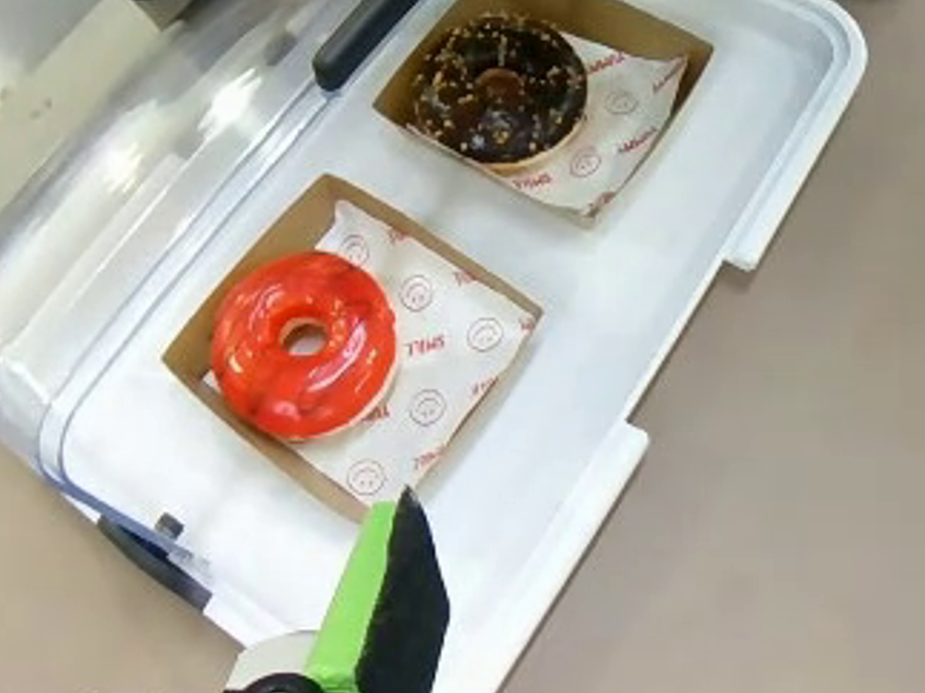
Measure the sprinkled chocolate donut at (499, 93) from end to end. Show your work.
Real span: about 9.5 cm
Endpoints: (416, 90), (585, 90)
Span in pixels = 585 - 416 = 169 px
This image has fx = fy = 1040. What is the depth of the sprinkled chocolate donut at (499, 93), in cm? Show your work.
Distance = focal length * real span / span in pixels = 1040 * 9.5 / 169 = 58.5 cm
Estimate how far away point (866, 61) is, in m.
0.592
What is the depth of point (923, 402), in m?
0.534
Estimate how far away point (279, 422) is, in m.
0.452
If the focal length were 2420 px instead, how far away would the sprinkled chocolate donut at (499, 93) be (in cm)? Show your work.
Distance = focal length * real span / span in pixels = 2420 * 9.5 / 169 = 136.0 cm
